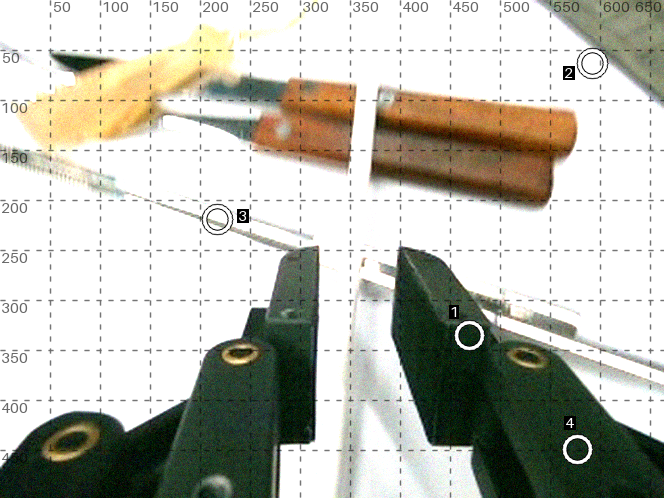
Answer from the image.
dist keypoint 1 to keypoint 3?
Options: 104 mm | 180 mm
104 mm
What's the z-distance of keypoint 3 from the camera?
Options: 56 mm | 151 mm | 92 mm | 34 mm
151 mm
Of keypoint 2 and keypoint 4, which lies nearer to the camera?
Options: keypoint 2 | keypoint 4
keypoint 4
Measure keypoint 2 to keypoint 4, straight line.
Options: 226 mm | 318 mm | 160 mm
160 mm
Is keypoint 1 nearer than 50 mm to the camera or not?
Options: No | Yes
No
